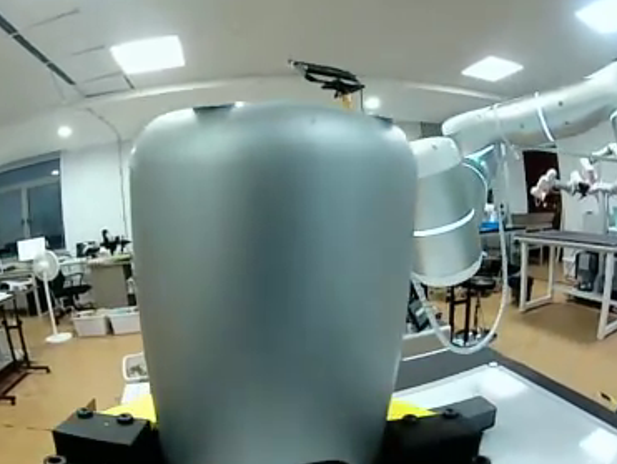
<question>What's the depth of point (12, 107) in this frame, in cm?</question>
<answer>258.4 centimetres</answer>
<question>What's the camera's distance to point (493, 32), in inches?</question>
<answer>101.2 inches</answer>
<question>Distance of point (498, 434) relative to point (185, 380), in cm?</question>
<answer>47.8 centimetres</answer>
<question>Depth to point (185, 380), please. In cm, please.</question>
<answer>6.0 centimetres</answer>
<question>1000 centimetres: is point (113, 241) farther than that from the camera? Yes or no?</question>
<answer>no</answer>
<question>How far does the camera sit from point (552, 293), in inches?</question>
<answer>126.7 inches</answer>
